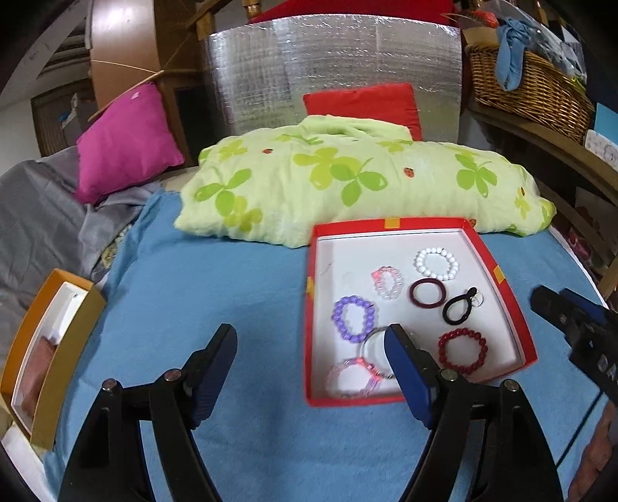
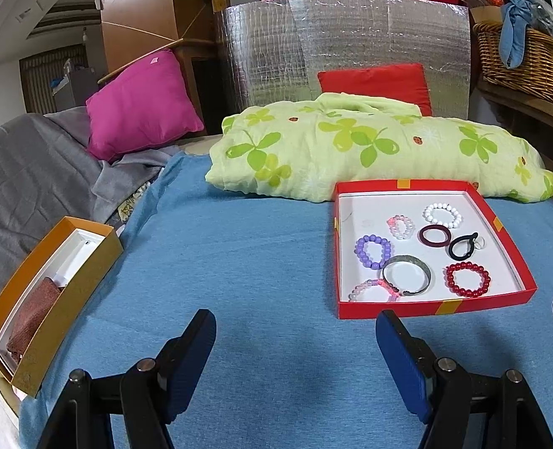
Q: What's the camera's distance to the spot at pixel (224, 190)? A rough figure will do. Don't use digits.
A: fifty-seven centimetres
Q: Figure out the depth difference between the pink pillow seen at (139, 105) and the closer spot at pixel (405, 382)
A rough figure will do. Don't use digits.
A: fifty-nine centimetres
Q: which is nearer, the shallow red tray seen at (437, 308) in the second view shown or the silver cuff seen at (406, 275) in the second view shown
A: the shallow red tray
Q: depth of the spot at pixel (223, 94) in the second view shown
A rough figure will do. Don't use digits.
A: one hundred one centimetres
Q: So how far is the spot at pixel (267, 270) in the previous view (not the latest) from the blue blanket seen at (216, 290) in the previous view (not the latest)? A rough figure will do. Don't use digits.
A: eight centimetres
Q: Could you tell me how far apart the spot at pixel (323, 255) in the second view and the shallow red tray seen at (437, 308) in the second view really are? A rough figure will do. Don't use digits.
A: seventeen centimetres
